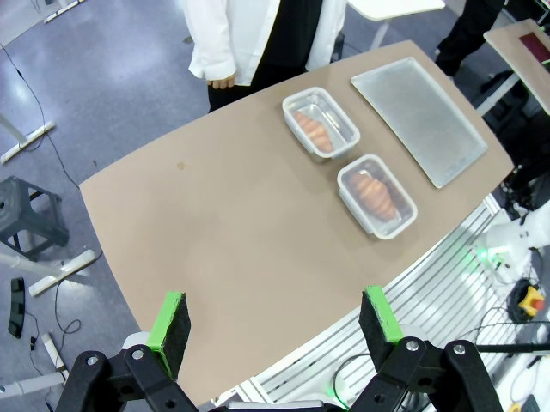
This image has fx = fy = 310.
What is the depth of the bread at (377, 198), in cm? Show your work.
Actual size ≈ 14.3 cm
Edges: (353, 174), (395, 216)
Size in pixels = √((395 - 353)² + (216 - 174)²) = 59 px
Distance from the camera = focal length · actual size / size in pixels = 310 · 14.3 / 59 = 75.1 cm
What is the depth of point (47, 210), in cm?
147.0
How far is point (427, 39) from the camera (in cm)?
228.9
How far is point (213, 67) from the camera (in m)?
0.696
